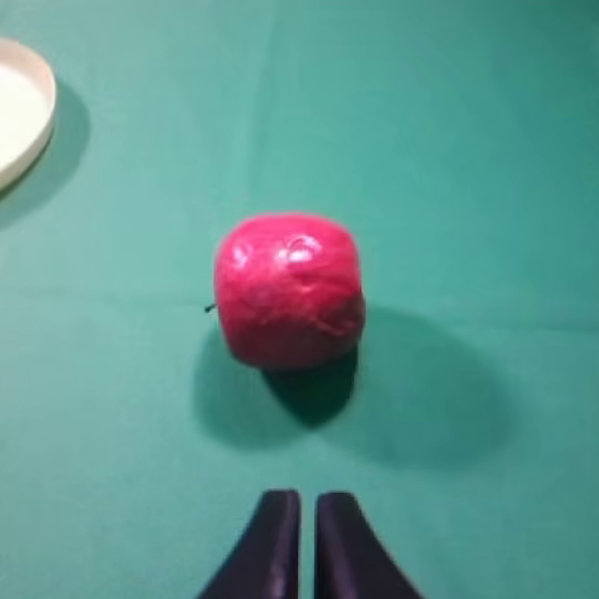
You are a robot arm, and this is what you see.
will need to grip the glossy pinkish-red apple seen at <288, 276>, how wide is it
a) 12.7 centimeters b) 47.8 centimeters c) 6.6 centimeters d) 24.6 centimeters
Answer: c
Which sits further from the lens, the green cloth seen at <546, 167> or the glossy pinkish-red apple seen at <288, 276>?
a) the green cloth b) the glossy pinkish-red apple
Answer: a
